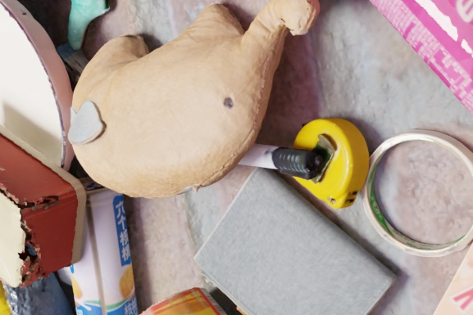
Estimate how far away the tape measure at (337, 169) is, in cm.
51.7
